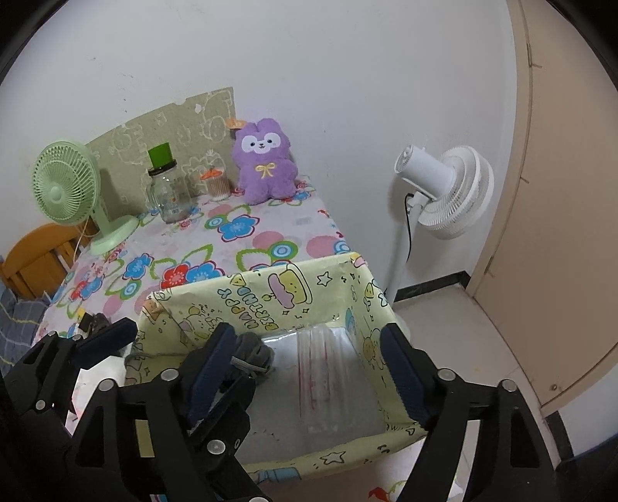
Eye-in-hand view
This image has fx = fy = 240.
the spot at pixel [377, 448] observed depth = 3 in.
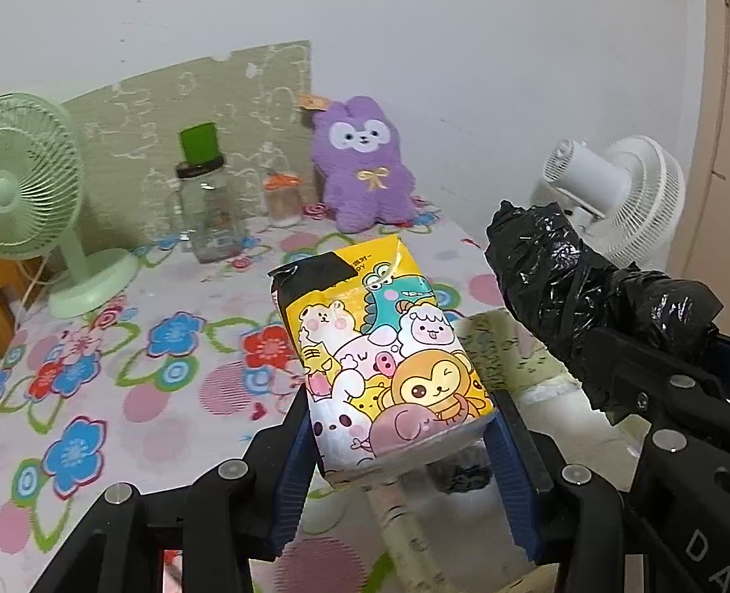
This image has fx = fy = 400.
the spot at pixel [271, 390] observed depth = 13 in.
